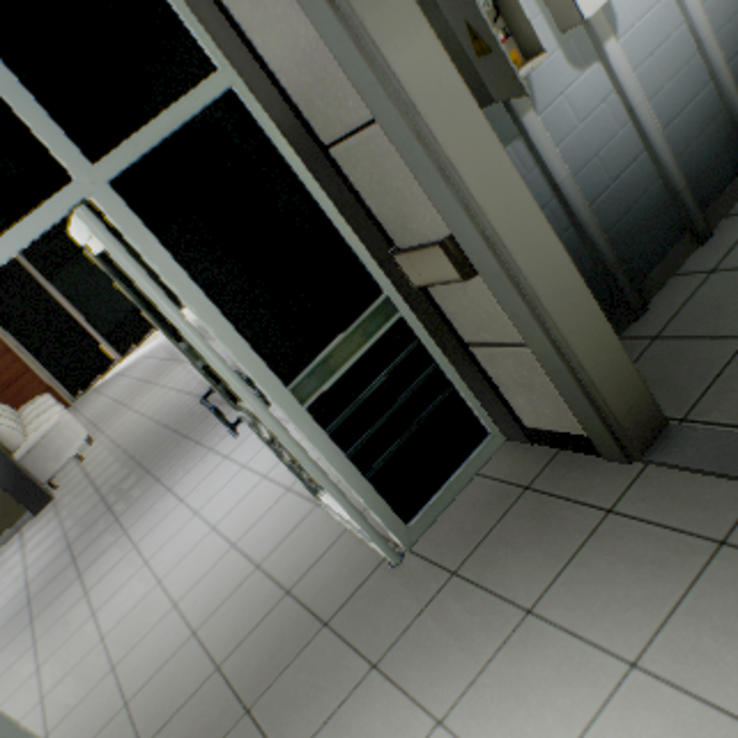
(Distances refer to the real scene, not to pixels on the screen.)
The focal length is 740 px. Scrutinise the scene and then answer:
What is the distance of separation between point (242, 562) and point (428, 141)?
2911 millimetres

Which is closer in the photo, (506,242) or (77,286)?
(506,242)

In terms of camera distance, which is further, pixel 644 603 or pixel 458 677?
pixel 458 677

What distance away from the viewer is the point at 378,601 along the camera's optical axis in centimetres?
321

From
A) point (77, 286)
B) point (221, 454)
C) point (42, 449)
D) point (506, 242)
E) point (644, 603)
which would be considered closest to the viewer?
point (644, 603)

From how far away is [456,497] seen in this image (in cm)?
348

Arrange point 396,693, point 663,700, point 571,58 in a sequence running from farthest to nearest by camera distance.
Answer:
point 571,58 > point 396,693 > point 663,700

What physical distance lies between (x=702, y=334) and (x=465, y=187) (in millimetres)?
1519

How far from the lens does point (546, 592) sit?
2.60 m

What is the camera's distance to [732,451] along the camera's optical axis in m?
2.54

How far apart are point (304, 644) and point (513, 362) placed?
5.24 feet

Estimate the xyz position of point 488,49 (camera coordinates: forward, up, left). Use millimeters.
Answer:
(2872, 1191, -458)

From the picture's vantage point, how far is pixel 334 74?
8.35 ft

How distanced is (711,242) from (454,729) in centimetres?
285

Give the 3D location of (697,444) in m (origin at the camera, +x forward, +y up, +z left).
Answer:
(2.68, -0.29, -1.23)

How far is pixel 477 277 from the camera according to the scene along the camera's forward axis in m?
2.78

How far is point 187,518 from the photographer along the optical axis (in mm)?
5601

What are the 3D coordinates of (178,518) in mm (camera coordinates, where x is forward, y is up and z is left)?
(5733, -1192, 1480)

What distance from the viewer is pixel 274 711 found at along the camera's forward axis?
3.05 meters

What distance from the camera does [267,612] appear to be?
3.74 meters

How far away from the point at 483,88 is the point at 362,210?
761 mm

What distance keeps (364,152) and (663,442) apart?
1.58 meters

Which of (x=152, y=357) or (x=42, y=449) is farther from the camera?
(x=152, y=357)
